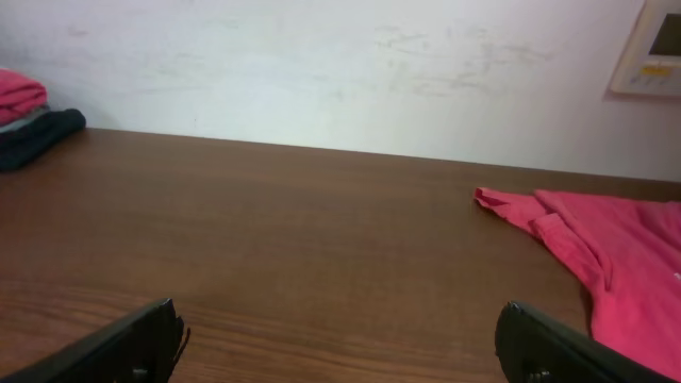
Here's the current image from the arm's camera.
As the crow flies, point <495, 309> to the T-shirt at pixel <596, 239> is 0.177 m.
The camera sees the T-shirt at pixel <596, 239> at a depth of 0.394 m.
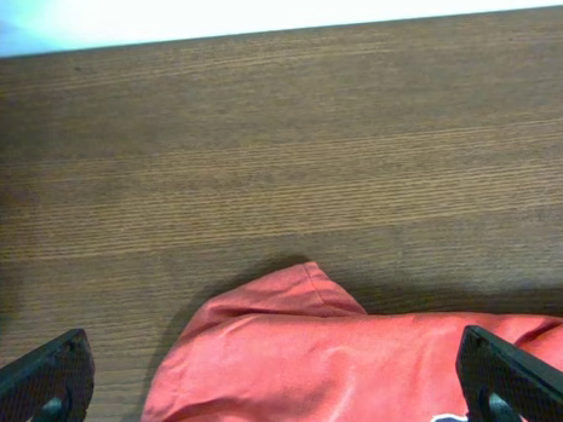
As the crow flies, the table at pixel <312, 149> to point <50, 139> is 0.179 m.
The camera sees the table at pixel <312, 149> at a depth of 0.264 m.
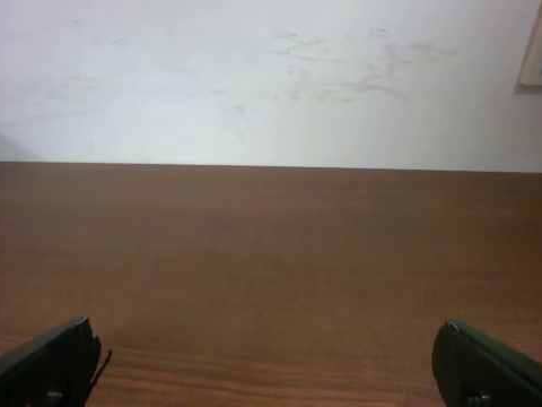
As the crow flies, the white wall at pixel <244, 78> to point <55, 217> is 0.333 m.
The camera sees point <412, 303> at a depth of 0.345 m.
